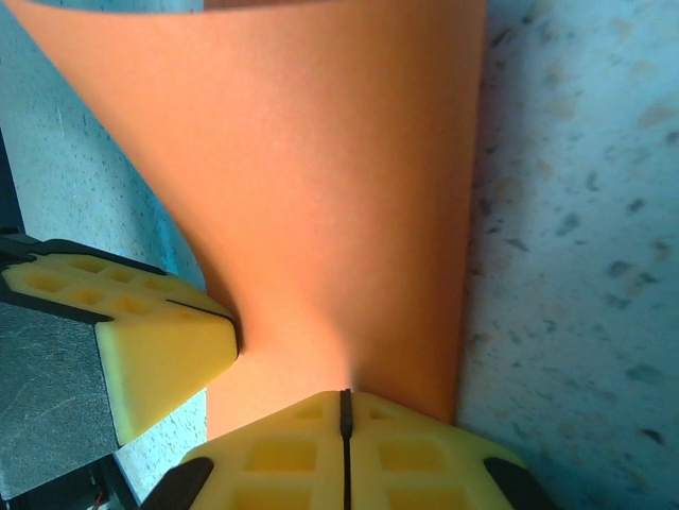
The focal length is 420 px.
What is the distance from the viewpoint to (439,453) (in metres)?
0.067

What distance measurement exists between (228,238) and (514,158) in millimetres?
78

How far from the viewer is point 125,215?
19.6 centimetres

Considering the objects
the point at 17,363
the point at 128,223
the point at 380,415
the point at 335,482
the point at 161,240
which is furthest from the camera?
the point at 128,223

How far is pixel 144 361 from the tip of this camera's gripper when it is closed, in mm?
54

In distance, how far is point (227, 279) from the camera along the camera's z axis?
0.406ft

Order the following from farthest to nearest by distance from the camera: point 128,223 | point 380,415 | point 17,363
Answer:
point 128,223
point 17,363
point 380,415

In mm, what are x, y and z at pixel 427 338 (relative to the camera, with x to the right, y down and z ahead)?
(15, 14, 71)

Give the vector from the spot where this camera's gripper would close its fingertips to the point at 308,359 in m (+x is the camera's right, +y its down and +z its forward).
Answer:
(-0.010, -0.010, 0.010)

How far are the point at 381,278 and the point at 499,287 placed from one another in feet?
0.065

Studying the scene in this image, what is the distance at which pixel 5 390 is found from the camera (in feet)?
0.327

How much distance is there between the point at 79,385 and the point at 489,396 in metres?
0.096

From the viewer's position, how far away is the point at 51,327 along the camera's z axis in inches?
3.82

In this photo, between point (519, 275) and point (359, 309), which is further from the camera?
point (359, 309)

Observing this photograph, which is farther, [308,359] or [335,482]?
[308,359]

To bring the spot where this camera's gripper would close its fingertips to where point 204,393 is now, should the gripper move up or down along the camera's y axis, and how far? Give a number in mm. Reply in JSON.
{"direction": "down", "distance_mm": 20}

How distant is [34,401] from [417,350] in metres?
0.095

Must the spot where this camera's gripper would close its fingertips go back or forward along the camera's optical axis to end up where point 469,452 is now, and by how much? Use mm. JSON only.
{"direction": "back", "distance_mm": 29}

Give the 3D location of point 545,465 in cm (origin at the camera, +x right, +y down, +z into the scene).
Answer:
(3.2, 3.2, 6.4)

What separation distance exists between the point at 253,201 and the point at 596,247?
68 mm

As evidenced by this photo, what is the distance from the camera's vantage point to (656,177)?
46mm

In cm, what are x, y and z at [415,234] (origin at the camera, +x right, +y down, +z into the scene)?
(1.2, -0.4, 6.5)

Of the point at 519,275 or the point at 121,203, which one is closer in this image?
the point at 519,275

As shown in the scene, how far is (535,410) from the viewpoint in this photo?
0.063 metres

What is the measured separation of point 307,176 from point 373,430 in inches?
1.83

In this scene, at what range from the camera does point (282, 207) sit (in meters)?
0.087

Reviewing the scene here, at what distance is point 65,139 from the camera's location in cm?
25.5
